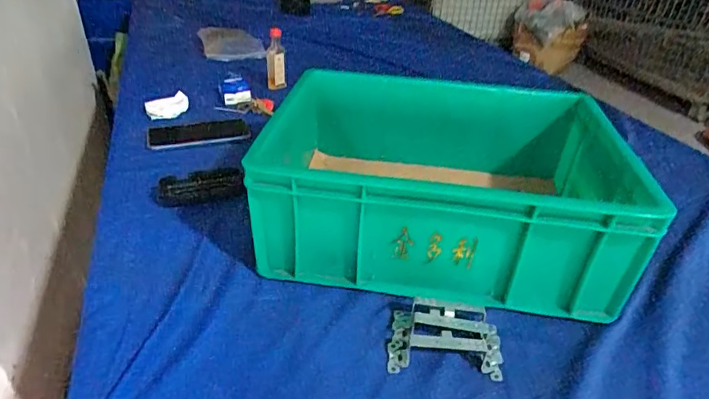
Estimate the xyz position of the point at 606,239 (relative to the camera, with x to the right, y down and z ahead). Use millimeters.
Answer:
(238, 38, 442)

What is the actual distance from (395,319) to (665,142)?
685mm

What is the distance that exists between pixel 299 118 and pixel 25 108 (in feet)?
2.54

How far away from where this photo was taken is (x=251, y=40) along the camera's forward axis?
1117mm

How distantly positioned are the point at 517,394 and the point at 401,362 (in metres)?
0.11

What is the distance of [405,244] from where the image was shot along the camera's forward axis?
479 mm

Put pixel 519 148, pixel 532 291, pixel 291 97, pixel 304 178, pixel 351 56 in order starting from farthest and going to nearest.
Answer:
pixel 351 56
pixel 519 148
pixel 291 97
pixel 532 291
pixel 304 178

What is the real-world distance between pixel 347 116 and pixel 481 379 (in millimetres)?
409

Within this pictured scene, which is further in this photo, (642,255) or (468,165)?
(468,165)

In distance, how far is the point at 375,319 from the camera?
48.1cm

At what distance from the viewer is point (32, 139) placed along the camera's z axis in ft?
3.51

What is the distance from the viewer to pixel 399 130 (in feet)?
2.34

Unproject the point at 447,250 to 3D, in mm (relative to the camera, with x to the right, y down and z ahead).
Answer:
(95, 52, 477)

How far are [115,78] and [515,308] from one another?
1250 mm

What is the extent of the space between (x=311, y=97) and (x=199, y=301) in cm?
31.3

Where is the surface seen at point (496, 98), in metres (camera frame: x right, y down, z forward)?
(0.199, -0.141, 0.655)

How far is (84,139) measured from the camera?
3.718 ft

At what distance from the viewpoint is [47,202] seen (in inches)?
43.68

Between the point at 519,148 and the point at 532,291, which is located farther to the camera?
the point at 519,148

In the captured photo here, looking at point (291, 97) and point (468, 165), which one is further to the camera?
point (468, 165)

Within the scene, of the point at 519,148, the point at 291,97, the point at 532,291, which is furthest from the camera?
the point at 519,148

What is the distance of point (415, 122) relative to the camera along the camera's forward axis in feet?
2.29

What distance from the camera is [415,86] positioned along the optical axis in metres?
0.64
